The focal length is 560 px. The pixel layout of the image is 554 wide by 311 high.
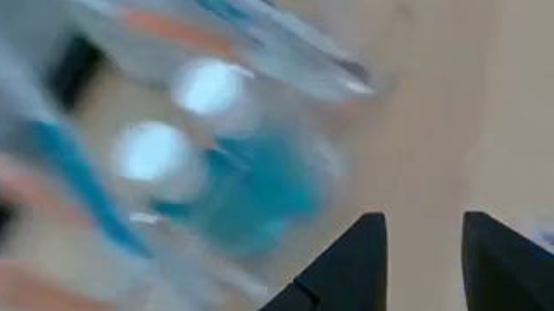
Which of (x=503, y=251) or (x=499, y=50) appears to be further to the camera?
(x=499, y=50)

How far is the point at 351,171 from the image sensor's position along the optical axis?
10.75 inches

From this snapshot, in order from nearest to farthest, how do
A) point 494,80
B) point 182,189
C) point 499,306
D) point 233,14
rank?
point 499,306, point 182,189, point 233,14, point 494,80

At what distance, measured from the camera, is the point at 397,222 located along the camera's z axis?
0.824ft

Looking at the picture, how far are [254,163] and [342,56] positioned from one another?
3.50 inches

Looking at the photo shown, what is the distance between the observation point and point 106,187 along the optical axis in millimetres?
211

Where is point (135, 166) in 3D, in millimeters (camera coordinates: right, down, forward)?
(-46, 3, 196)

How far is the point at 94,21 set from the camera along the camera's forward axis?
0.311 m

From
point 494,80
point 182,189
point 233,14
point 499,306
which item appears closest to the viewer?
point 499,306

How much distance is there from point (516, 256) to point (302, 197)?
17.9 centimetres

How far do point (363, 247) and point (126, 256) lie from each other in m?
0.150

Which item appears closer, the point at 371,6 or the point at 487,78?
the point at 487,78

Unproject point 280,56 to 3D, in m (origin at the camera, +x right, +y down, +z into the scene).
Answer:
(0.002, -0.045, 0.253)

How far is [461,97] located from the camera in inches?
10.53

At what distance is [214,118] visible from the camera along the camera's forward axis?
201mm

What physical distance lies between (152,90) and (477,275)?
11.58 inches

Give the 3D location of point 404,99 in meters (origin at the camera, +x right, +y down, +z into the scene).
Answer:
(0.066, -0.029, 0.281)

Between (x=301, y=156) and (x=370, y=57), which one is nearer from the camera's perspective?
(x=301, y=156)

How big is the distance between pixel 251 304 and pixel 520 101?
0.158 m

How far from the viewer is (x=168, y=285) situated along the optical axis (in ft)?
0.933

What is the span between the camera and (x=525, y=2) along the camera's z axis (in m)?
0.279

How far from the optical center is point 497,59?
0.269 m
